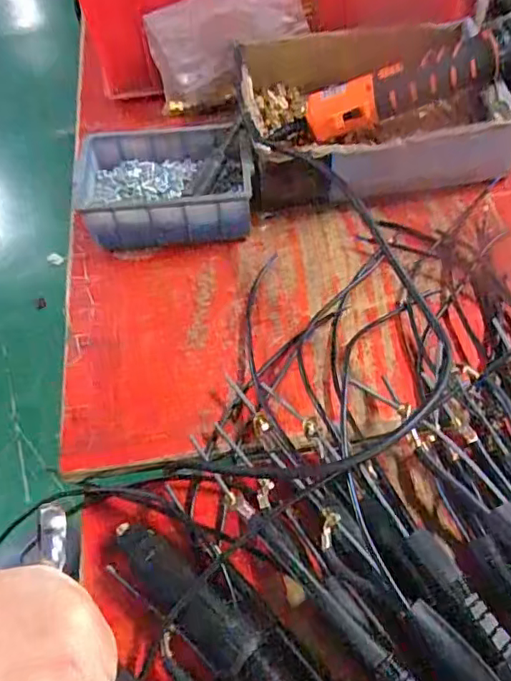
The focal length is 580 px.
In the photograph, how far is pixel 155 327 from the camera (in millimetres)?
478

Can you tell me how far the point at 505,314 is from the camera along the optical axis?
448mm

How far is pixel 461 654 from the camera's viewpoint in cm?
27.7

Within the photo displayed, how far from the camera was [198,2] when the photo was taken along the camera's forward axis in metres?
0.582

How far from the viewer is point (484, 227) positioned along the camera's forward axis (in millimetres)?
514

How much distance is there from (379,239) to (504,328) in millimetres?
136

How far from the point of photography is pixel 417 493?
0.375 meters

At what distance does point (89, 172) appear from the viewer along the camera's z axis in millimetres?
537

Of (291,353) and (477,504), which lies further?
(291,353)

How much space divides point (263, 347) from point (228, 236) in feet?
0.405

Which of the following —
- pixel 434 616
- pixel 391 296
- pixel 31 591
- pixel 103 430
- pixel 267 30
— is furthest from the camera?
pixel 267 30

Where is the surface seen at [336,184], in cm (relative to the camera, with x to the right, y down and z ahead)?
(7.2, -13.6, 51.5)

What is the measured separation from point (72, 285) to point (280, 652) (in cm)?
34.0

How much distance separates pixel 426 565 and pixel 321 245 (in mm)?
296

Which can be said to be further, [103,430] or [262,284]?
[262,284]

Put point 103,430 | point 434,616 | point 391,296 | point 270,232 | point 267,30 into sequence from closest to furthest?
point 434,616
point 103,430
point 391,296
point 270,232
point 267,30

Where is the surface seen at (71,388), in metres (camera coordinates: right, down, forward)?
(-0.139, 0.038, 0.448)

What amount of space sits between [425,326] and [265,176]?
0.623 ft

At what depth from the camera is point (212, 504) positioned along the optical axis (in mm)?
393

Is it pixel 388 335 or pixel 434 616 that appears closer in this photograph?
pixel 434 616

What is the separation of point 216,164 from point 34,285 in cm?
120.6

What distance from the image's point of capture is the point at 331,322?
0.461 meters

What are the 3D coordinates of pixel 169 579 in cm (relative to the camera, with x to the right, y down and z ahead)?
(-5.4, 14.9, 35.2)
